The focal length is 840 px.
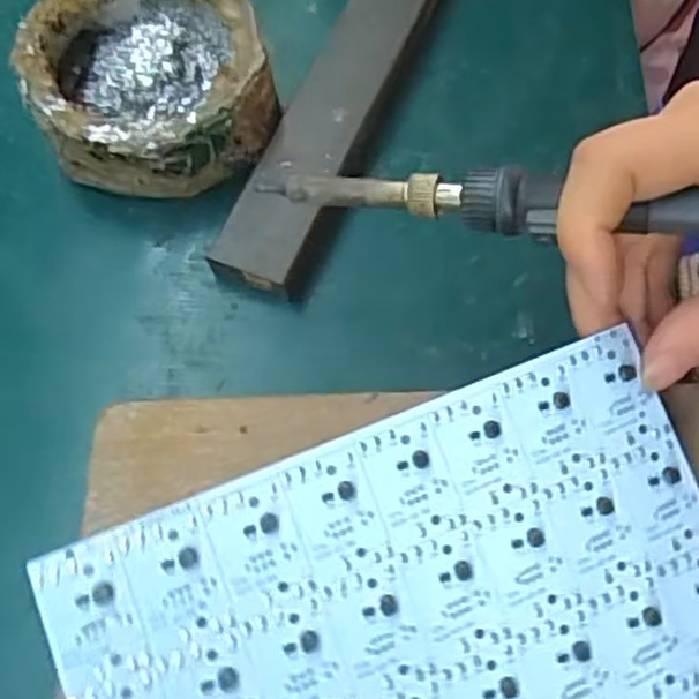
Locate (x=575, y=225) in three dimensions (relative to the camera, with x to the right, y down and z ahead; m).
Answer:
(0.057, -0.032, 0.206)

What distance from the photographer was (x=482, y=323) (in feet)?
0.95

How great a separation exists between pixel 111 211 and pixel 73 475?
0.314ft

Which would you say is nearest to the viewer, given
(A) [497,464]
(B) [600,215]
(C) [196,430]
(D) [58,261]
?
(B) [600,215]

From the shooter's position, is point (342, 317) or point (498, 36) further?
point (498, 36)

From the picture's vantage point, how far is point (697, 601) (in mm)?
229

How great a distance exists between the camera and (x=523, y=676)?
0.23 m

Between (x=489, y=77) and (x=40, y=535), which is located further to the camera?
(x=489, y=77)

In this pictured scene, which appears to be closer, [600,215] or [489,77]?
[600,215]

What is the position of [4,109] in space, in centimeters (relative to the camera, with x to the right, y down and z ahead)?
(-13.4, -9.5, 32.7)

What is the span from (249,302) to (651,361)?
13.8 cm

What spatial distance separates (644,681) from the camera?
22.6cm

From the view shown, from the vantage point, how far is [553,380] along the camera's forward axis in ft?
0.77

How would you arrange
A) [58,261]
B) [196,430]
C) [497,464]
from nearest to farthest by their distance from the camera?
[497,464]
[196,430]
[58,261]

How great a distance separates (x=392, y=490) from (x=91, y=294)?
13.6 centimetres

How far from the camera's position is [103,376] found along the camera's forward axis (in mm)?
289

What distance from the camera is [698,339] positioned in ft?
0.73

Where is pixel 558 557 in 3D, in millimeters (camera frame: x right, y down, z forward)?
(57, 54, 229)

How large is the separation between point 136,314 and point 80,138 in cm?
6.2

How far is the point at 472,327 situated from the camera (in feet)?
0.95

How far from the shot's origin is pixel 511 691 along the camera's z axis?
0.22 m

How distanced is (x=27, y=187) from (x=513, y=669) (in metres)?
0.23

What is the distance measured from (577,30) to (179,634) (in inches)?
10.56
